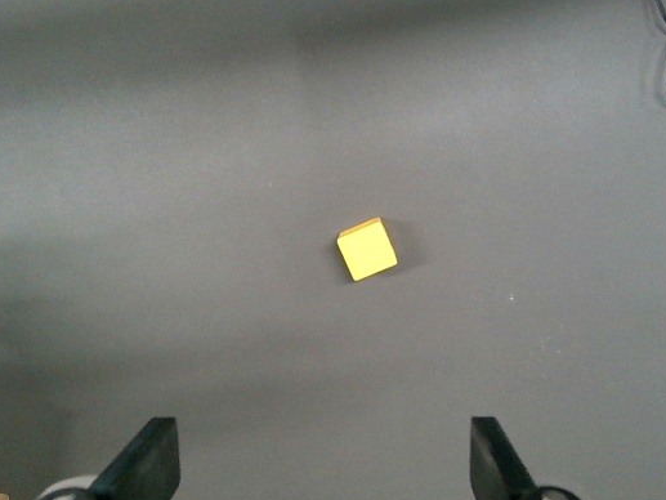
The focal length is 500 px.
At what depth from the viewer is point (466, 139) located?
55.5 centimetres

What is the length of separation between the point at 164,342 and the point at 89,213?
179 millimetres

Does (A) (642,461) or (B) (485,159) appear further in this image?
(A) (642,461)

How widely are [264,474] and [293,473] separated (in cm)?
3.7

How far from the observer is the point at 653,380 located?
58.2 cm

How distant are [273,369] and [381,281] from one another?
173 millimetres

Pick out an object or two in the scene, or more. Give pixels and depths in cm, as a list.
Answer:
- block [366, 249]: 53.1 cm

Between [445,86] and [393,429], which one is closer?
[445,86]

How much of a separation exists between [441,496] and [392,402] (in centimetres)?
14.4

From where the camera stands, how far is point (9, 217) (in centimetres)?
60.9

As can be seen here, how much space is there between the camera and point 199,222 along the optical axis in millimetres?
592

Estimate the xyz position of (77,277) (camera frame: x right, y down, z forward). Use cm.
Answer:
(-31.1, 3.4, 61.5)

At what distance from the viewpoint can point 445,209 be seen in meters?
0.57

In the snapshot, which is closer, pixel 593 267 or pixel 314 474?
pixel 593 267

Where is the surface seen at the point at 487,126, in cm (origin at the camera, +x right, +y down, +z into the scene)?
(17.2, -13.7, 55.1)

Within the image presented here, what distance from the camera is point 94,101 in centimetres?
58.0

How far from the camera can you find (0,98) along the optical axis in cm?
58.8

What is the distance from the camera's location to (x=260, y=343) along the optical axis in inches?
24.03
